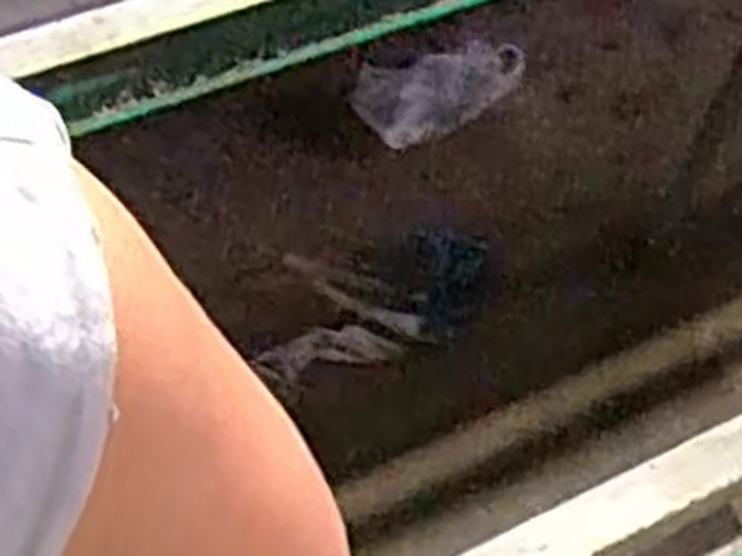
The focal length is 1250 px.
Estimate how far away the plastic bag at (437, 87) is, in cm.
187.2
